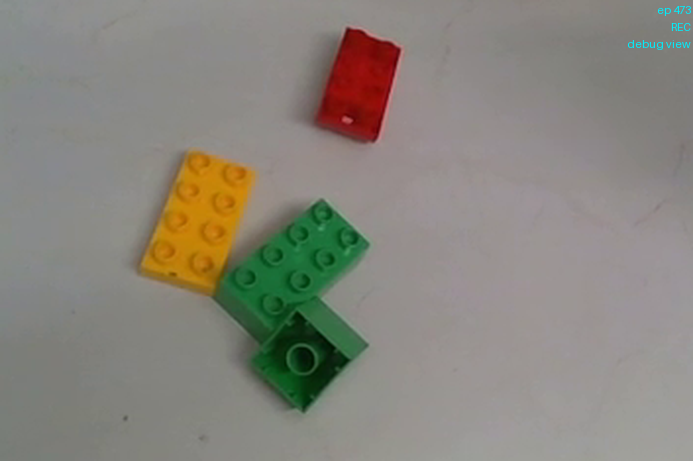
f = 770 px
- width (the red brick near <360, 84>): 3.1 centimetres
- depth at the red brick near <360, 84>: 39.1 centimetres
